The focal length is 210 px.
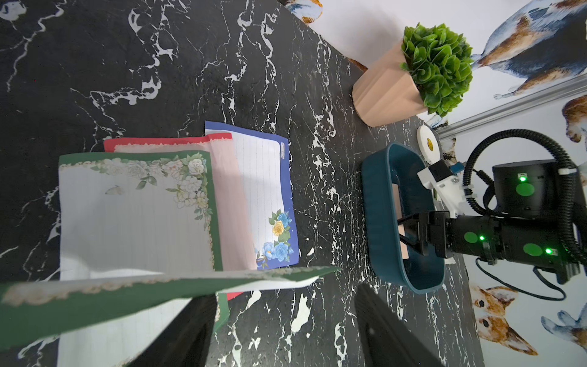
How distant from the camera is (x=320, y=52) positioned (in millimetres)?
413

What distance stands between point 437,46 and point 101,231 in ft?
1.570

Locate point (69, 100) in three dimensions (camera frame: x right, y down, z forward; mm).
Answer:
(-194, -67, 170)

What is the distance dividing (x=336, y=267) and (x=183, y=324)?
277mm

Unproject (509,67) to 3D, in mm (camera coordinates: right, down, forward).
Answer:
(554, -279, 541)

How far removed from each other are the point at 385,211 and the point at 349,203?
59 millimetres

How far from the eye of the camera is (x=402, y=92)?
1.186 ft

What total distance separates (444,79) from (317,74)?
8.09 inches

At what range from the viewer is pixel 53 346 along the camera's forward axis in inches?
5.57

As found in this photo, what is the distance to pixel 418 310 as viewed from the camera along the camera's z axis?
17.18 inches

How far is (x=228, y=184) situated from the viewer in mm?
233

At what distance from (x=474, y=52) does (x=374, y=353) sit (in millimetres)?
679

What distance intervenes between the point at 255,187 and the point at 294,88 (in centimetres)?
18.4

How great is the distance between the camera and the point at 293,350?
25.0 cm

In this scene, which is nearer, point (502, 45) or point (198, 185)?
point (198, 185)

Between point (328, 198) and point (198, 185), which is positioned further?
point (328, 198)

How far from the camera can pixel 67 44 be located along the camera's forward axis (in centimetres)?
17.5

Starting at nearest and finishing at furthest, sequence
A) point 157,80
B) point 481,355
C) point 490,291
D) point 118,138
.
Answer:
point 118,138 < point 157,80 < point 481,355 < point 490,291

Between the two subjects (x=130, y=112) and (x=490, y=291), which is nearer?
(x=130, y=112)

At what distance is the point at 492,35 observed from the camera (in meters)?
0.460

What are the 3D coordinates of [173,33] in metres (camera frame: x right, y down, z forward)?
(-0.143, -0.167, 0.236)

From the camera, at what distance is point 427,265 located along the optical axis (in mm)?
416

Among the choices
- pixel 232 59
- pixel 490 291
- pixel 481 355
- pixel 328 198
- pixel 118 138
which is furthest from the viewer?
pixel 490 291
